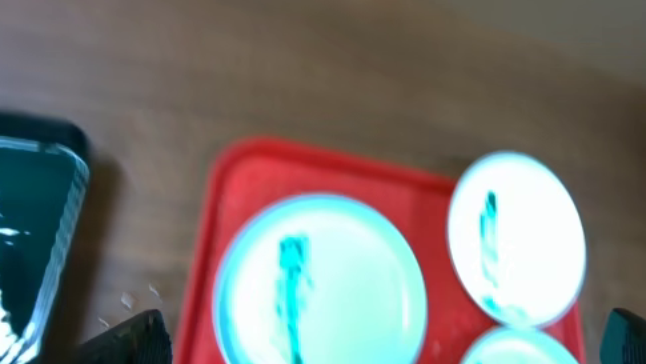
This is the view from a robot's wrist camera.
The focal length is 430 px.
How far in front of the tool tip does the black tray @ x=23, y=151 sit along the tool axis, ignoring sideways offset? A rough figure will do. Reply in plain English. Still 23 centimeters.
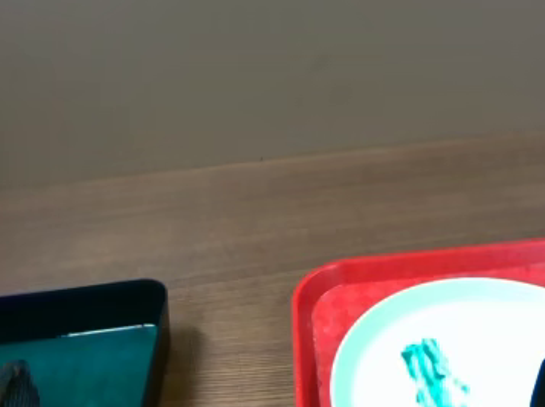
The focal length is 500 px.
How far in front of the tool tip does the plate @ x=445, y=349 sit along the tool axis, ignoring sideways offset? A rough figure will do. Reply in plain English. Still 17 centimeters.
